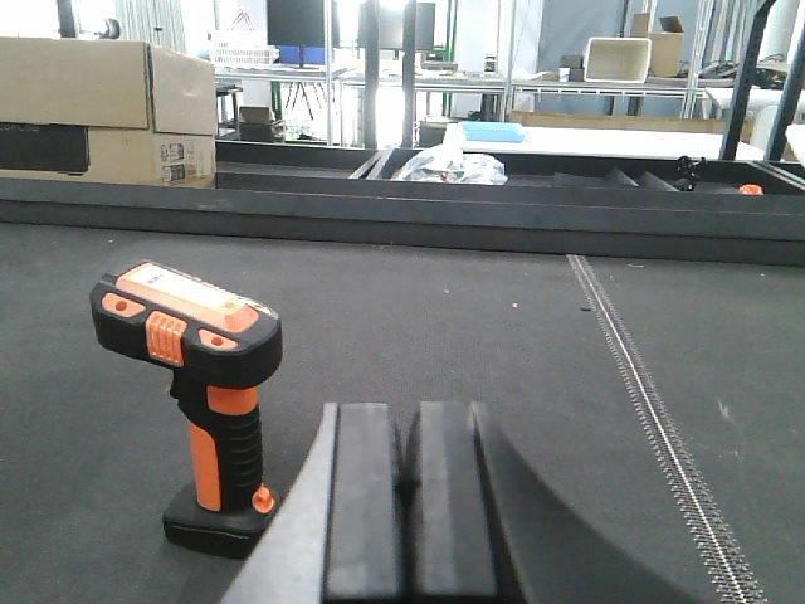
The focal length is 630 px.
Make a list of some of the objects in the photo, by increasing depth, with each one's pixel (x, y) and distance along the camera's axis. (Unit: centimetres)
1. orange black handheld scanner: [218, 345], 34.3 cm
2. cardboard box: [127, 112], 97.1 cm
3. clear plastic bag: [448, 164], 160.6 cm
4. blue plastic container: [488, 128], 220.2 cm

